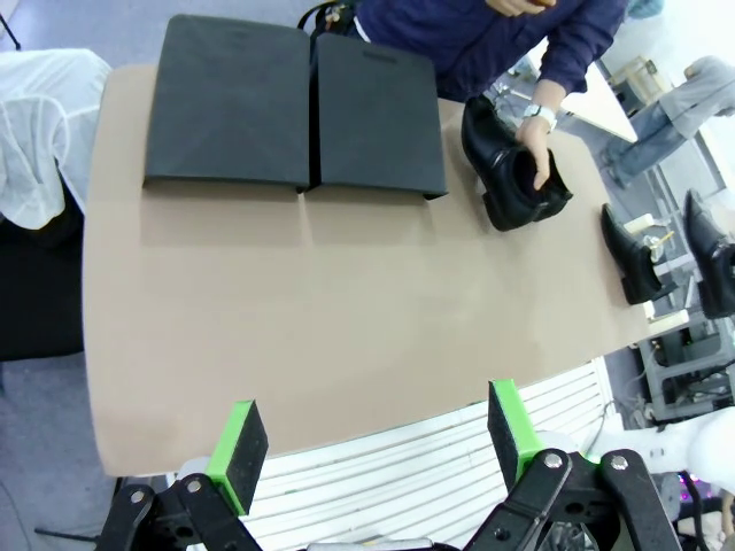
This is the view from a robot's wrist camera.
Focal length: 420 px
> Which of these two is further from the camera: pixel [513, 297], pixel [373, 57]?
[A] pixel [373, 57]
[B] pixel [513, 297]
[B]
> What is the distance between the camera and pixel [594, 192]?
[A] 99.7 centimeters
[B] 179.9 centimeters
[A]
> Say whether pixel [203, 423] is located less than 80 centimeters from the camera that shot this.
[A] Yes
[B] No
[A]
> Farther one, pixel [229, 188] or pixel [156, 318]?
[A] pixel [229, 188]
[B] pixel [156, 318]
[A]
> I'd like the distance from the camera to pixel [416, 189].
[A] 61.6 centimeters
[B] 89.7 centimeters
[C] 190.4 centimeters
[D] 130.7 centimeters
[A]
